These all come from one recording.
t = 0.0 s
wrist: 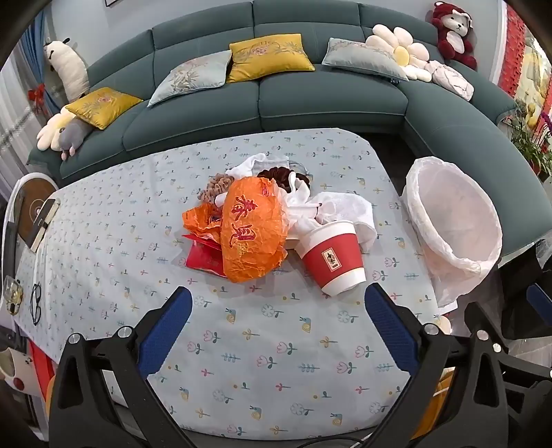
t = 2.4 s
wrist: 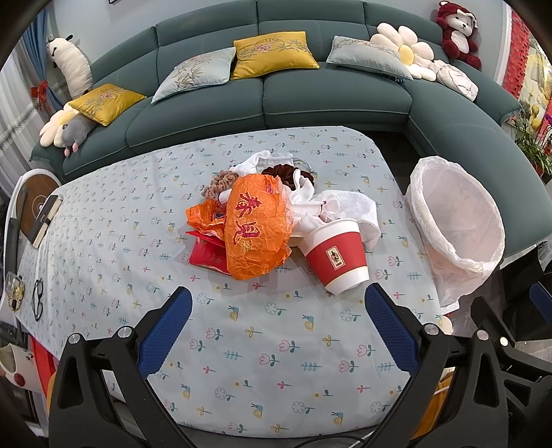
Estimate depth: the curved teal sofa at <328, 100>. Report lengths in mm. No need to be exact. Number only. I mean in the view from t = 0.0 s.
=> 755
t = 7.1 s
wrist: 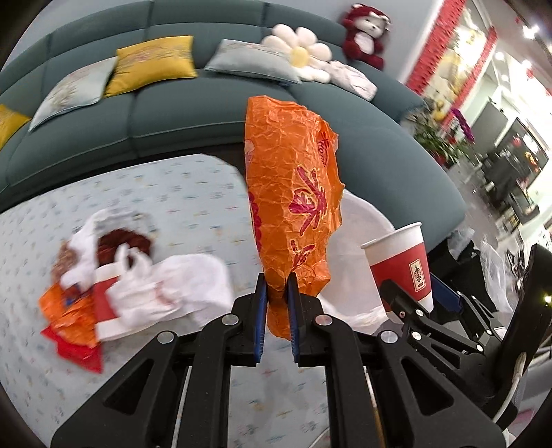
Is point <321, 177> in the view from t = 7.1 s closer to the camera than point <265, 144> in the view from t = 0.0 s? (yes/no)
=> Yes.
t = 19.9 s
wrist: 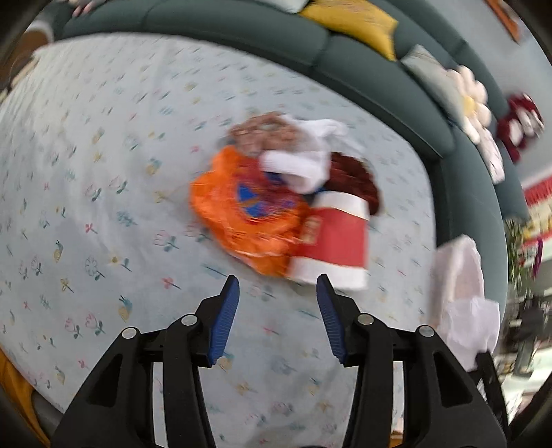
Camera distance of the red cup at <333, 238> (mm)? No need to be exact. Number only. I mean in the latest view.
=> 178
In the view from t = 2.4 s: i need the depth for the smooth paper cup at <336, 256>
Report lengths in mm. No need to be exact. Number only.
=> 247
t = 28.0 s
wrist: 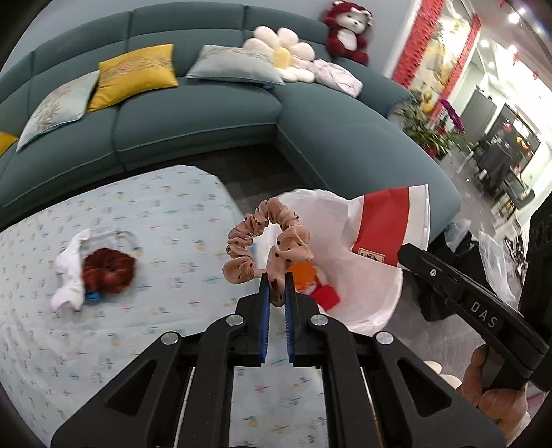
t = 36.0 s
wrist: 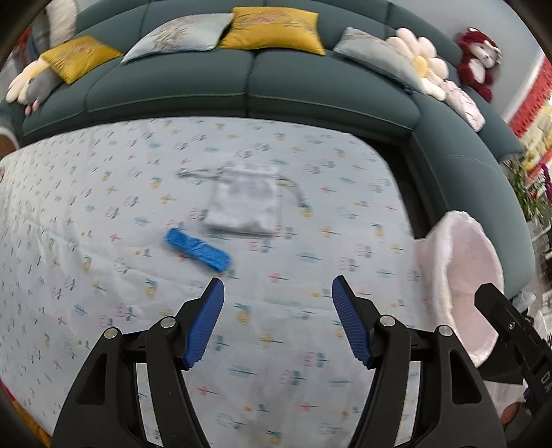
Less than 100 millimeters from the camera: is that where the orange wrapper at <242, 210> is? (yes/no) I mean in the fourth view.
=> No.
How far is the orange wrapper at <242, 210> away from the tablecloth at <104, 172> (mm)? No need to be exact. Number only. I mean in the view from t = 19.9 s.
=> 153
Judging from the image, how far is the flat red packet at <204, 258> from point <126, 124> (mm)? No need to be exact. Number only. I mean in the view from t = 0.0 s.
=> 1054
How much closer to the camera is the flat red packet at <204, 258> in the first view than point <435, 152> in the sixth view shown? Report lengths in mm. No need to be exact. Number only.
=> 279
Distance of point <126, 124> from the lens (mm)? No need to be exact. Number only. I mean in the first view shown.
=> 832
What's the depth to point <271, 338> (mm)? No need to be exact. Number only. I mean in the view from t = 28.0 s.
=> 236
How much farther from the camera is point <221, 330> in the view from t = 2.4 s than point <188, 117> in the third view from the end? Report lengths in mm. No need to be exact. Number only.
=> 36
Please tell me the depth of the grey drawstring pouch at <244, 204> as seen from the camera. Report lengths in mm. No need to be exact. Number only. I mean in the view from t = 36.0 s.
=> 233
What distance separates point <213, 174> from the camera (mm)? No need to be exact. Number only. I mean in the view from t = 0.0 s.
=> 414
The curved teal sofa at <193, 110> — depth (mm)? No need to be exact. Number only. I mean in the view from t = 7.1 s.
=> 652
